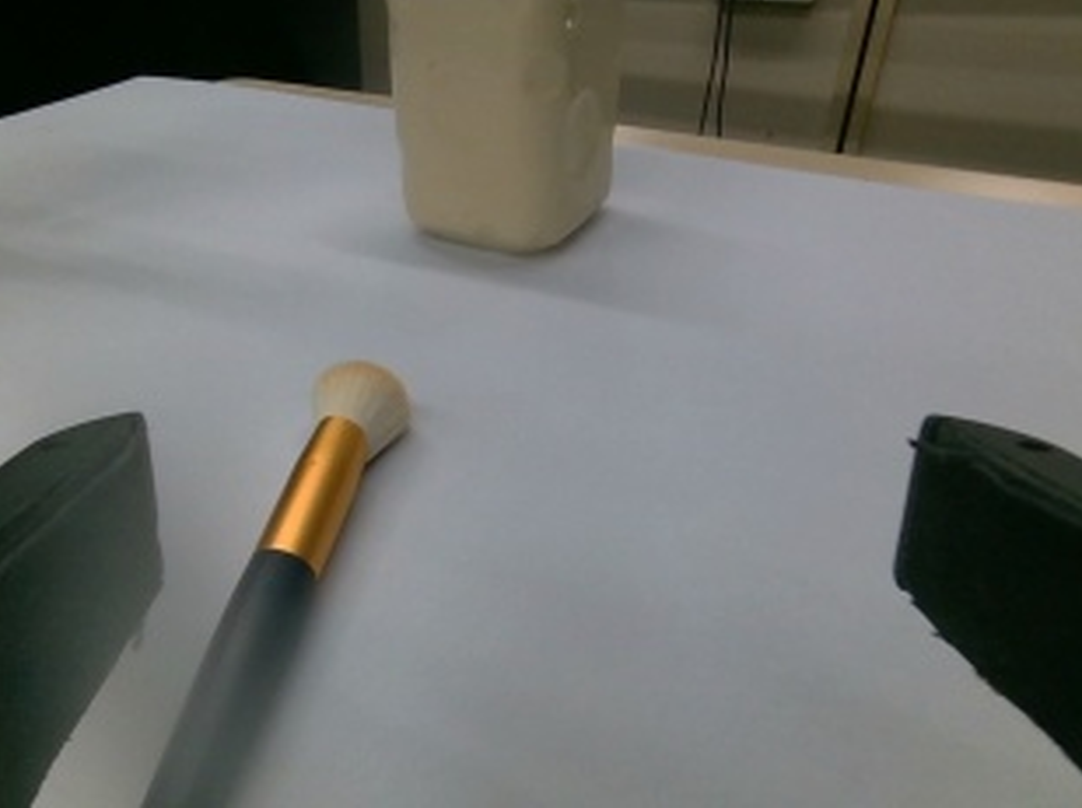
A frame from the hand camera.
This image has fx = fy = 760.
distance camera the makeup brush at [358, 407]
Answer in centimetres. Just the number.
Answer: 21.6
